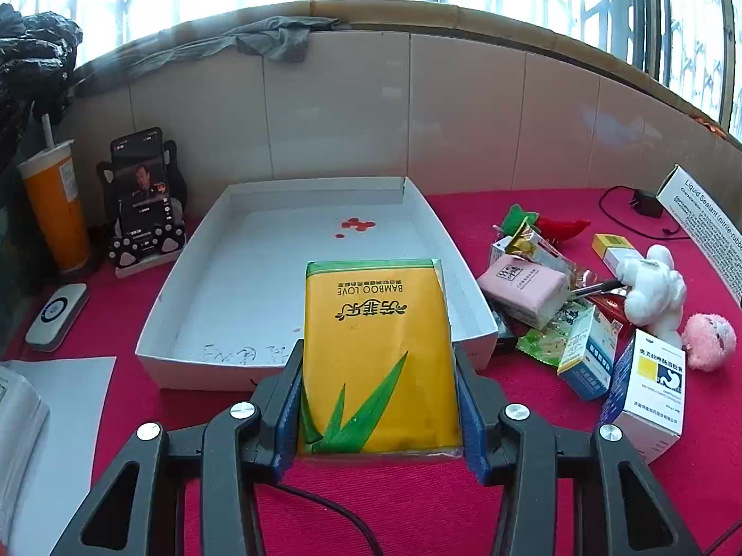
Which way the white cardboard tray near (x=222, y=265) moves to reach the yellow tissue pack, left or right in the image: right.
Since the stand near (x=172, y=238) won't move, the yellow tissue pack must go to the left in the image to meet it.
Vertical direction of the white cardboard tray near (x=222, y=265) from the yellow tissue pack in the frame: up
